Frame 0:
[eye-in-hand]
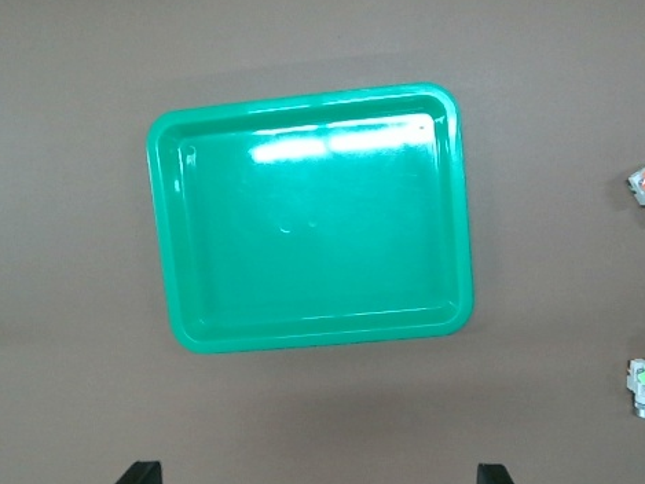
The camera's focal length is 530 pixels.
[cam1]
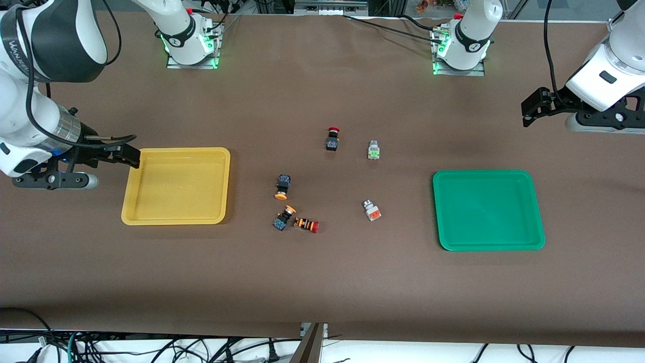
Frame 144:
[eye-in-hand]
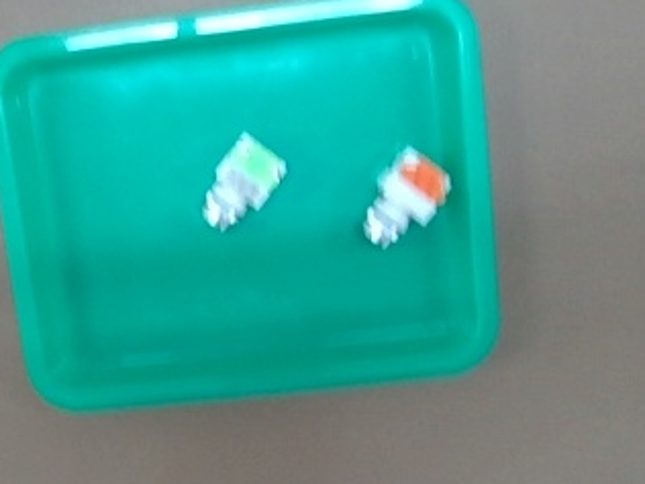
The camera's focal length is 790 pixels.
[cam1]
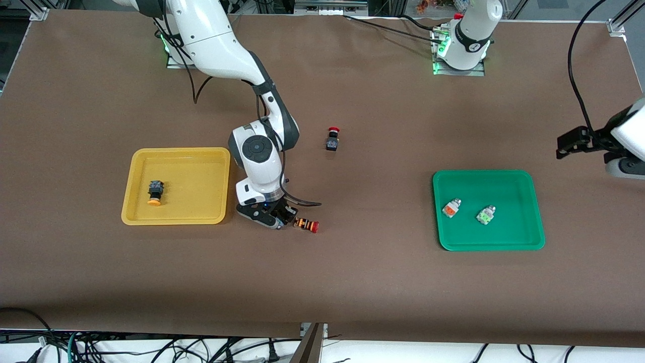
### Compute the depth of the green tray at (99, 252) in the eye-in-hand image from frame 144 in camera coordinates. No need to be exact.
The green tray at (99, 252) in the eye-in-hand image from frame 144 sits about 58 centimetres away.

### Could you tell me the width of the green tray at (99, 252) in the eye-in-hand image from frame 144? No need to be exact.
Close to 34 centimetres.

